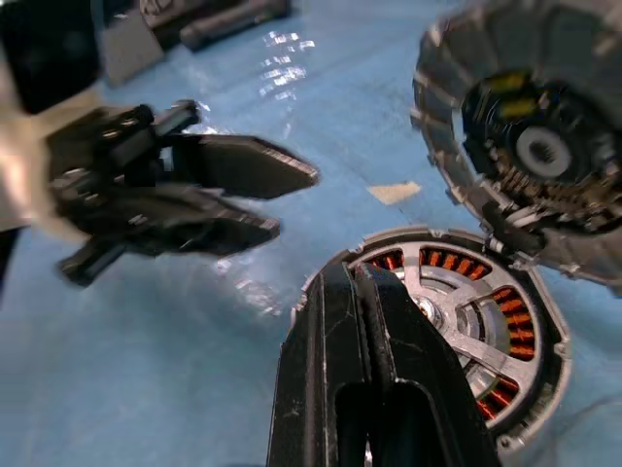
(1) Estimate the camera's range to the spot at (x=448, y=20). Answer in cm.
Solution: 9.8 cm
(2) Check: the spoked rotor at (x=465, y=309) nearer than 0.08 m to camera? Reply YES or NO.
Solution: NO
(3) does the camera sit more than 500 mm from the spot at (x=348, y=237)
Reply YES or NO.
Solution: NO
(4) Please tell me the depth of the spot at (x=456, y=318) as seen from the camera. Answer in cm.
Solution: 13.3 cm
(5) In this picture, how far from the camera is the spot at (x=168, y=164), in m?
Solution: 0.177 m
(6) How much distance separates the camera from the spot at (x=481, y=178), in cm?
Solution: 13.4 cm
